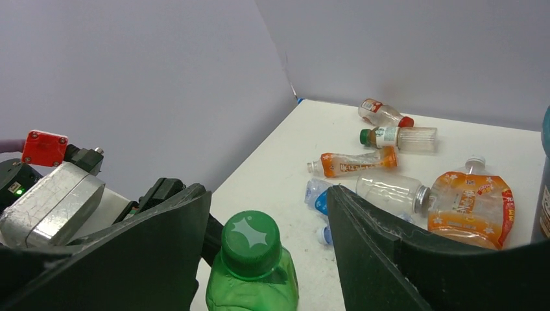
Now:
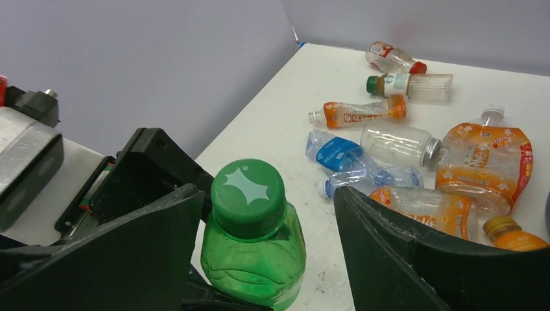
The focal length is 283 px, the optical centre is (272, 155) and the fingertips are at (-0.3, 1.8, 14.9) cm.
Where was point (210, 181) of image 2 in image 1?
[219, 227]
